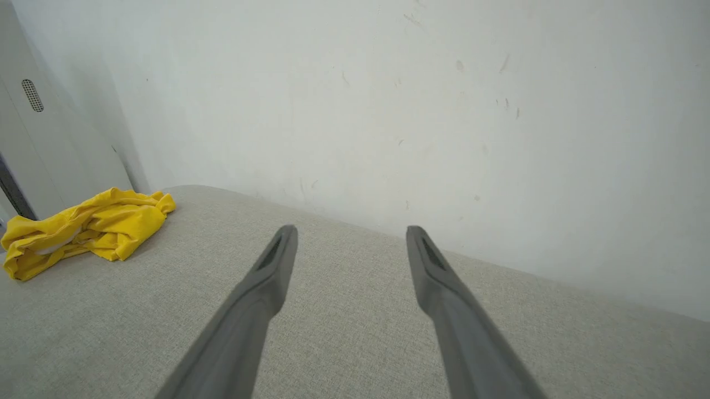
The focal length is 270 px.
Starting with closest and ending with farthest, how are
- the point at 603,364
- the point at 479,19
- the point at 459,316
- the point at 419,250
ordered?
the point at 459,316 < the point at 419,250 < the point at 603,364 < the point at 479,19

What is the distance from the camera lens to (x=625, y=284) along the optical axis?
44.2 centimetres

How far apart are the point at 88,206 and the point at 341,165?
424mm

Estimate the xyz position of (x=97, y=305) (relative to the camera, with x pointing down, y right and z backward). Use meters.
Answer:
(0.116, -0.277, -0.287)

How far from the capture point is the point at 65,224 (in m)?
0.352

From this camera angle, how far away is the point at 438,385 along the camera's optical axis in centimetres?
22.3

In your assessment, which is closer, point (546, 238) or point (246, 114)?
point (546, 238)

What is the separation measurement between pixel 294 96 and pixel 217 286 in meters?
0.421

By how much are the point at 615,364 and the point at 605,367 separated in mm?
15

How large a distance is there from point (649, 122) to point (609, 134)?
1.78 inches

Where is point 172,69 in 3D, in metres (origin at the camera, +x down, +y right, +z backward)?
(-0.348, -0.483, -0.720)

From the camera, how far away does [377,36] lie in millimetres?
461

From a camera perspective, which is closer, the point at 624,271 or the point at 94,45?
the point at 624,271

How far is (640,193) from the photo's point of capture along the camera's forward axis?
384mm

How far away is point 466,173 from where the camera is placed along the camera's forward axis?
0.489 m

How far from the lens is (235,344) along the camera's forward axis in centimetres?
6.6

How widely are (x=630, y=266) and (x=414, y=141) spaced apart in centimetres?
41.4

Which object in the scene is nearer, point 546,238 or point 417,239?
point 417,239

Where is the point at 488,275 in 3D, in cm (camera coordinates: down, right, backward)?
(10.4, 18.5, -37.1)

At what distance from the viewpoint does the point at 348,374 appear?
22.8 centimetres

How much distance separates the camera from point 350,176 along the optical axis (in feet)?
1.990

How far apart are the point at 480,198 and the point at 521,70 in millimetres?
216

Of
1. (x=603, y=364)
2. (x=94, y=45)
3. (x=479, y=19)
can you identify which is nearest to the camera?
(x=603, y=364)
